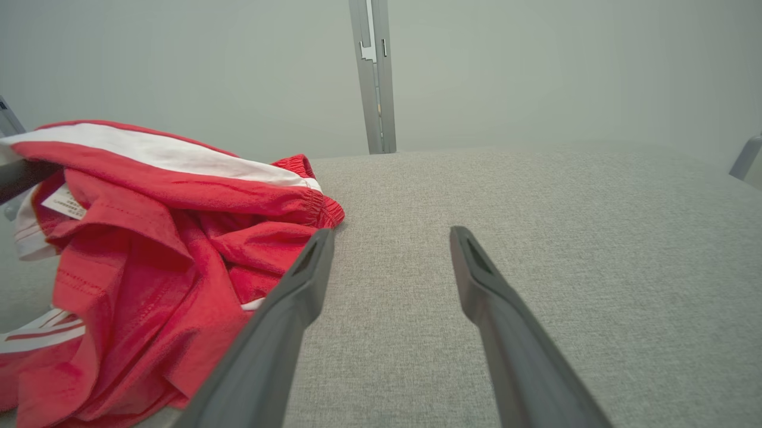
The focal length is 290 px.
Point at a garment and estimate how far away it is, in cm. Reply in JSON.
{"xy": [181, 247], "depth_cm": 17.9}
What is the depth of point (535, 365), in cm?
6.1
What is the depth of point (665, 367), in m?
0.17
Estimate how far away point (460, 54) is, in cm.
65.4
